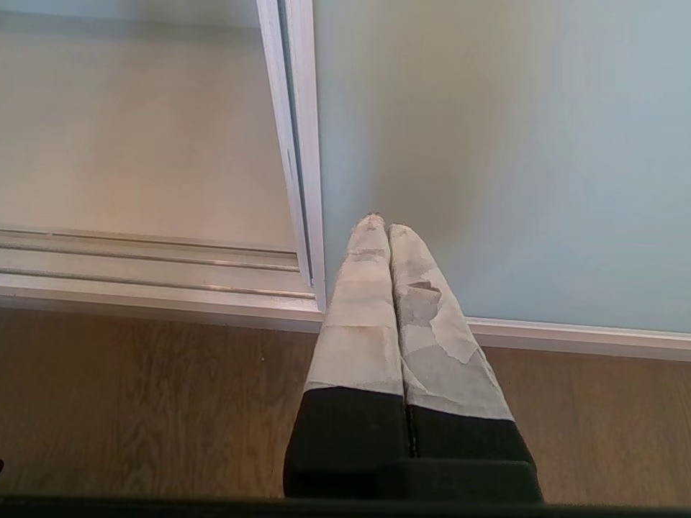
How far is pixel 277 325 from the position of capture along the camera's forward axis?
724mm

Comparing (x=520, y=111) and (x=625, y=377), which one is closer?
(x=520, y=111)

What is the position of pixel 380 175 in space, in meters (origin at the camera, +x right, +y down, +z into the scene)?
(0.028, -0.068, 0.379)

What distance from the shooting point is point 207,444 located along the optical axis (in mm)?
659

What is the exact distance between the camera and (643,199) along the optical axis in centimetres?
38.6

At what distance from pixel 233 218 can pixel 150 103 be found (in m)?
0.29

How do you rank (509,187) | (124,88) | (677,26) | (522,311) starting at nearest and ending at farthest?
(677,26) < (509,187) < (522,311) < (124,88)

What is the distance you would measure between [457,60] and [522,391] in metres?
0.57

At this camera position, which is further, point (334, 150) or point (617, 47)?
point (334, 150)

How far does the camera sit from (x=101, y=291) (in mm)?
680

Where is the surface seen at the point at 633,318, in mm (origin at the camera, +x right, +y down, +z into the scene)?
(389, 80, 625)

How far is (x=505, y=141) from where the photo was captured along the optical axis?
33.4 centimetres

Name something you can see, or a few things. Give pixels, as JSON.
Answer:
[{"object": "glass door", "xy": [562, 158]}]

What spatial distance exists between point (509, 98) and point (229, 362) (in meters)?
0.57

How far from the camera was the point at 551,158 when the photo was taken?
348mm

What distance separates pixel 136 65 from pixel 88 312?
1.554 ft

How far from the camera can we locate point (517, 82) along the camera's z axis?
0.939 ft

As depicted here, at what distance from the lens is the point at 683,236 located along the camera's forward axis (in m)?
0.43
